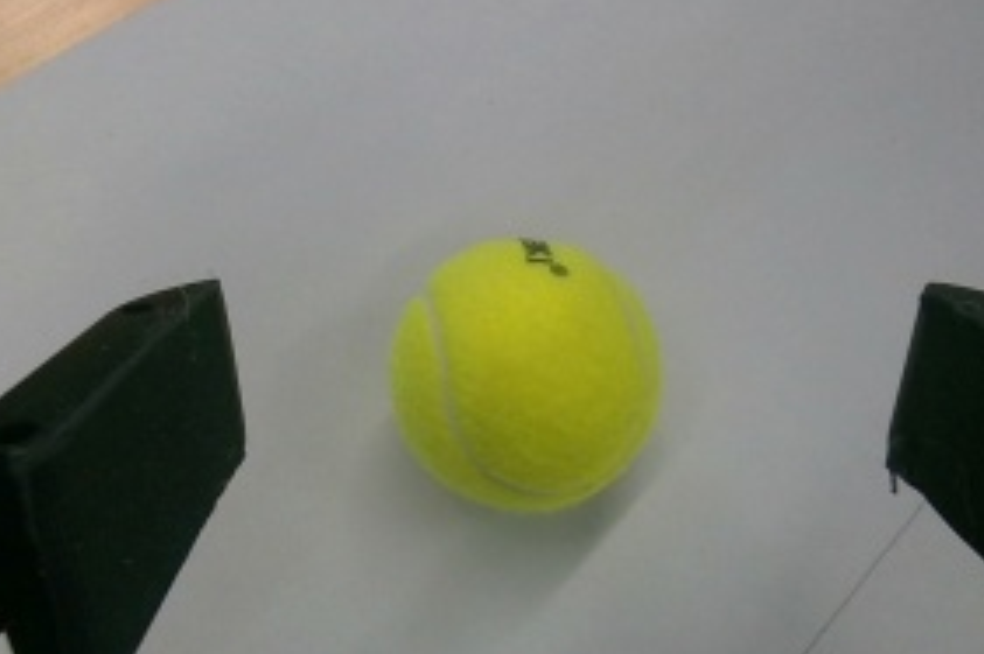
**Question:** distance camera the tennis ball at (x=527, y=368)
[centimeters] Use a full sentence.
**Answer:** Relative to the camera, the tennis ball at (x=527, y=368) sits at a depth of 15.8 centimeters.

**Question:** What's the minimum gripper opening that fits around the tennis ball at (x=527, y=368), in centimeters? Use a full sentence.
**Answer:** In reality, the tennis ball at (x=527, y=368) is 6.2 centimeters wide.

